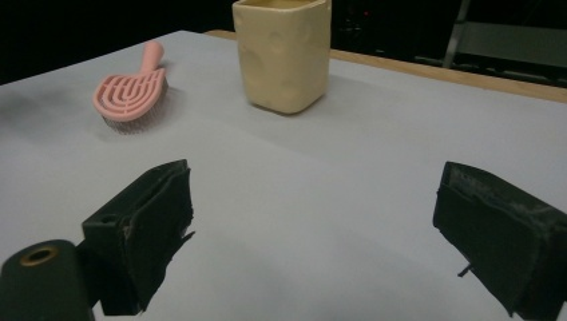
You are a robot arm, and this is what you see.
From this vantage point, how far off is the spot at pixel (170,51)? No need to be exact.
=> 54 centimeters
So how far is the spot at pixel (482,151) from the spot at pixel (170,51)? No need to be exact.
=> 52 centimeters
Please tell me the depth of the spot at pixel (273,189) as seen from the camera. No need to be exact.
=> 24 centimeters
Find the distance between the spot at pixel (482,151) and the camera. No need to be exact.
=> 26 centimeters
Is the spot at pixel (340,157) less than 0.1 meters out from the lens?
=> no
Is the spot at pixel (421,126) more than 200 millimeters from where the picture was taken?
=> yes
